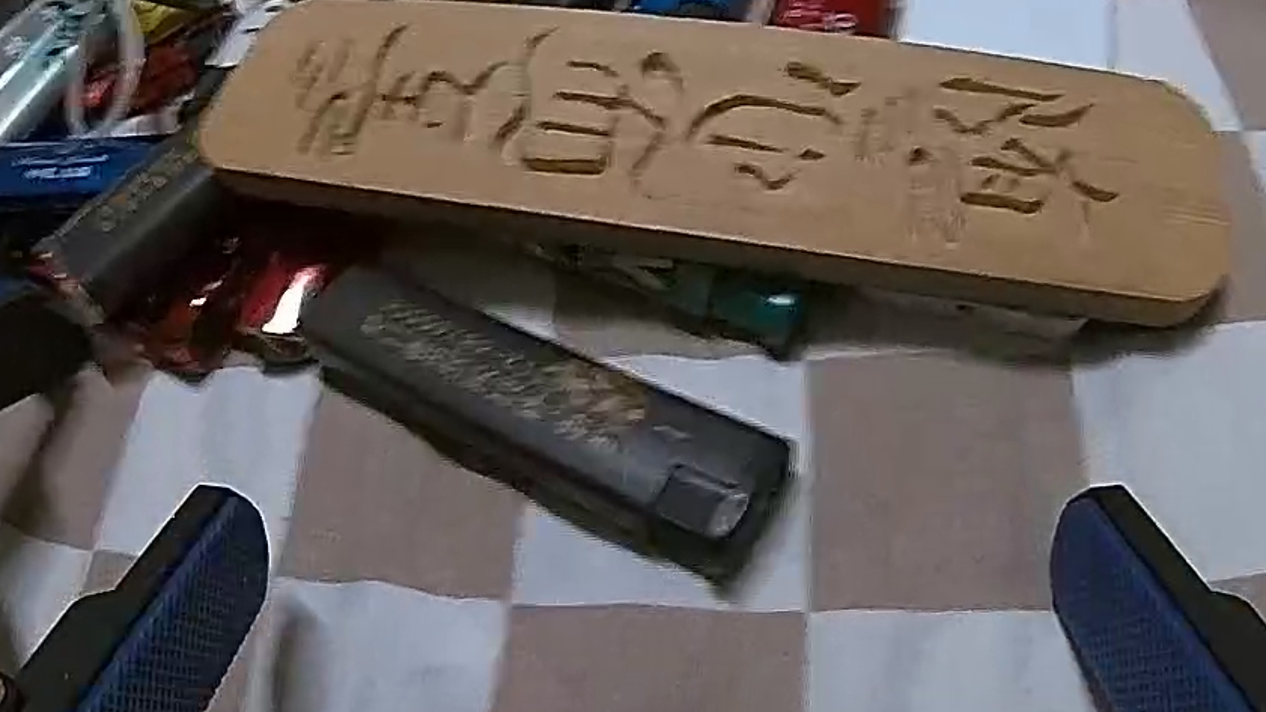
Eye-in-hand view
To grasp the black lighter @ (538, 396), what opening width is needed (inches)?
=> roughly 0.8 in
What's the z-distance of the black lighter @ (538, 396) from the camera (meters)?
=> roughly 0.123 m
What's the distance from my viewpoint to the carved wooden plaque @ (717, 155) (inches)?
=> roughly 5.3 in
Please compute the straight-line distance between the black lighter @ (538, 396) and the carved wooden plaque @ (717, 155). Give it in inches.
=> roughly 1.7 in
